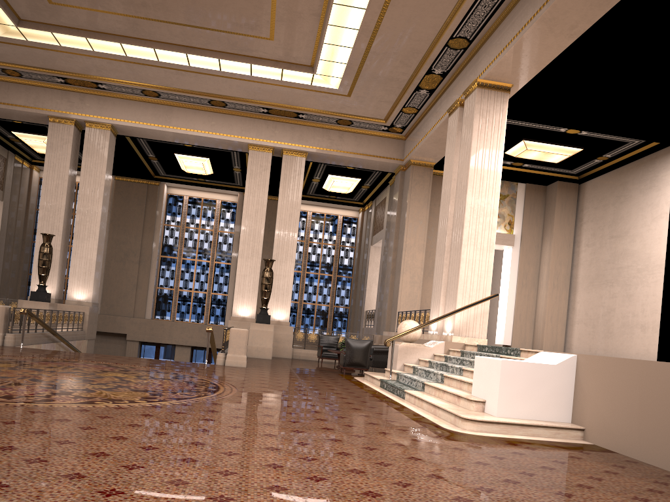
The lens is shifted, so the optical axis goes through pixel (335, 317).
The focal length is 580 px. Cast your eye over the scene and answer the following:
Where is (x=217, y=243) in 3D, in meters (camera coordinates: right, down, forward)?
(-5.01, -3.14, 24.60)

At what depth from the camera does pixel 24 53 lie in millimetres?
14932

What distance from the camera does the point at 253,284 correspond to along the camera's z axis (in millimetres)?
17501

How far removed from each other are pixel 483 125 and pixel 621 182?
6.62m

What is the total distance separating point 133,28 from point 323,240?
1306cm

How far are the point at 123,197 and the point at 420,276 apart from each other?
43.3ft

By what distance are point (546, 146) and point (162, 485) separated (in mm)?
14881

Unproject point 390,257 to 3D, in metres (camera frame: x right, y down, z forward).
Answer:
(1.76, -1.91, 18.36)

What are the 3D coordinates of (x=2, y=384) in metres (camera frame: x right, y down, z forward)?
(-3.74, 0.75, 6.48)

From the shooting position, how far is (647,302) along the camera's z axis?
47.8 feet

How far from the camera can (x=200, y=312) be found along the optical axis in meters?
24.5

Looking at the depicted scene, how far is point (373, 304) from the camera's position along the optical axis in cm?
2285

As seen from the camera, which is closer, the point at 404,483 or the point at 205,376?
the point at 404,483

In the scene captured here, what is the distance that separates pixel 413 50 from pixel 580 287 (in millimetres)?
9106

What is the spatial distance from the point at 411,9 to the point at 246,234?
8.31 m

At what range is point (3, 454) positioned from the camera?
3.52 metres

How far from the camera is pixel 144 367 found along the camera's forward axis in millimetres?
10138

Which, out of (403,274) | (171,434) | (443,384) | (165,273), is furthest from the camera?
(165,273)

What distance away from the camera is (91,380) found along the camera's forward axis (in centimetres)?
761

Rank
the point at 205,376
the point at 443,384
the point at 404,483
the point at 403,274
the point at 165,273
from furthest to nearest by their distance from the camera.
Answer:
the point at 165,273 > the point at 403,274 > the point at 205,376 > the point at 443,384 > the point at 404,483

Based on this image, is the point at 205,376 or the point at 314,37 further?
the point at 314,37

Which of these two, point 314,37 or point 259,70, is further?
point 259,70

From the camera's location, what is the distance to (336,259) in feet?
82.9
